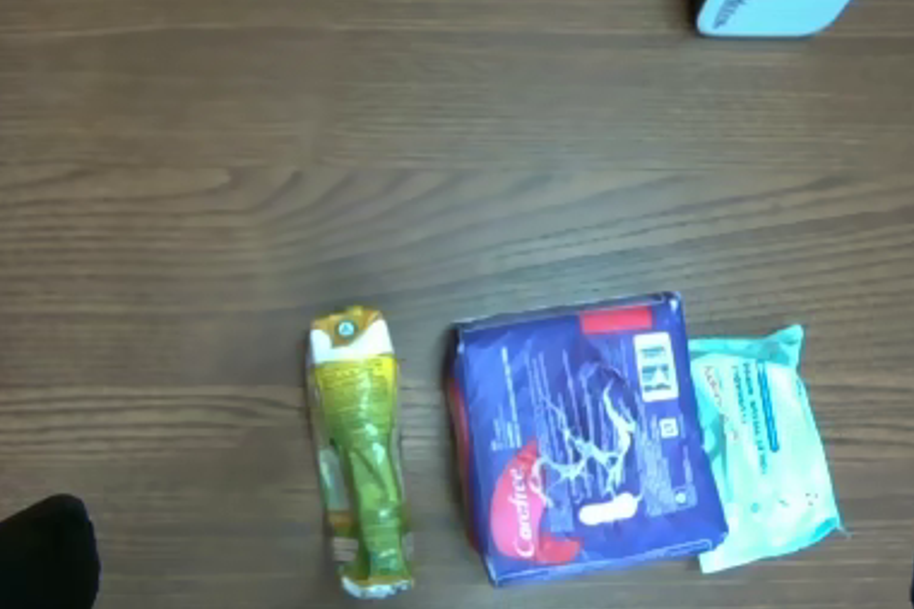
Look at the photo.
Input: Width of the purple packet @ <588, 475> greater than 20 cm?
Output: no
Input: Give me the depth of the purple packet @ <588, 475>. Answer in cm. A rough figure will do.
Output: Roughly 38 cm from the viewpoint.
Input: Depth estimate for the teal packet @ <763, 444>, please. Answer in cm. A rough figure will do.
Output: I'd say 42 cm.
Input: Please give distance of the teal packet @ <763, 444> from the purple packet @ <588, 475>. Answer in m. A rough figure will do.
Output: Around 0.11 m.
